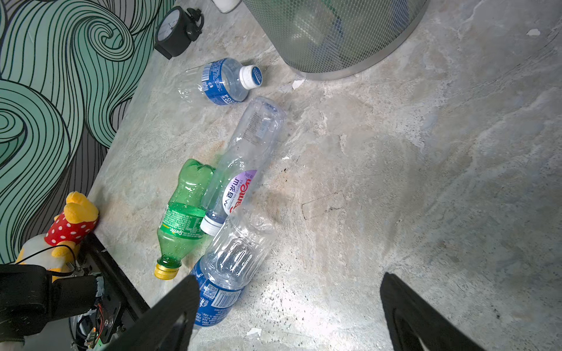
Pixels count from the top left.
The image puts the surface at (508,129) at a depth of 0.175 meters.
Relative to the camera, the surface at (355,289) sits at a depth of 0.199 meters.
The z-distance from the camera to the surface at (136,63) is 0.615 meters.
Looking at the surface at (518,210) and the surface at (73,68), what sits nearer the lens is the surface at (518,210).
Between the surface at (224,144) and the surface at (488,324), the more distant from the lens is the surface at (224,144).
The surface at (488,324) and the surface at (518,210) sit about 0.088 meters from each other.
